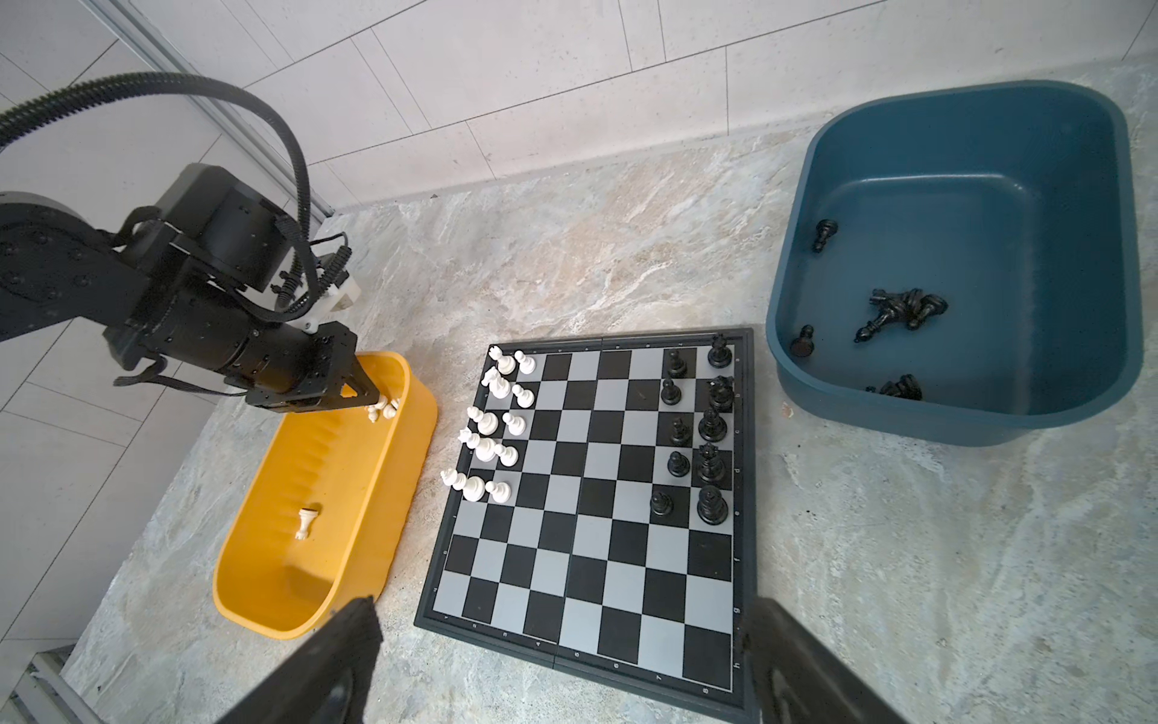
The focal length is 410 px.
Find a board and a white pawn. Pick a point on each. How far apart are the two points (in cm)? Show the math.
Board: pixel (608, 592), depth ~ 28.4 cm
White pawn: pixel (516, 423), depth ~ 36.3 cm
Difference across the image ~ 12.6 cm
Depth difference = 36.3 - 28.4 = 7.9 cm
Total distance = sqrt(difference across the image**2 + depth difference**2) = sqrt(12.6**2 + 7.9**2) = 14.9 cm
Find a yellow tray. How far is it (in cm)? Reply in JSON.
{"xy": [344, 463], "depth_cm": 46.4}
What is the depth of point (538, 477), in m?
0.342
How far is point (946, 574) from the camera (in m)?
0.239
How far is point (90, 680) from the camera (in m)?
0.481
